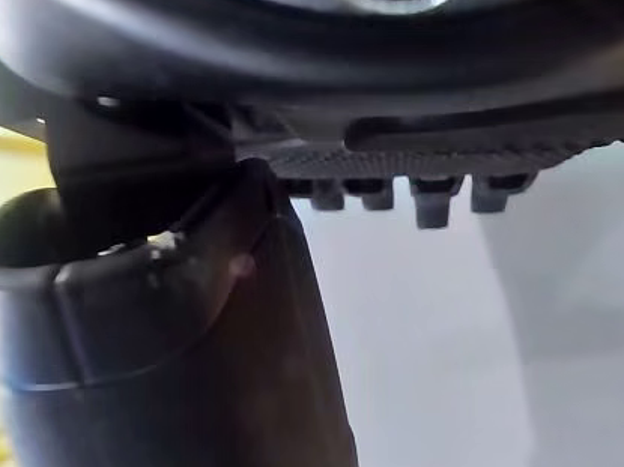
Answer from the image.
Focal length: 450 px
more remote of the point at 271,155 and the point at 199,377: point at 271,155
depth to the point at 597,110 (inches): 2.4
estimated depth of the point at 143,173 (inches): 2.6
line length the point at 271,155 to the point at 24,455 (inches): 2.2
the point at 24,455 depth value (inches): 2.5
the point at 280,138 observed depth (inches): 2.9
the point at 247,245 depth from viewpoint (inches): 2.7
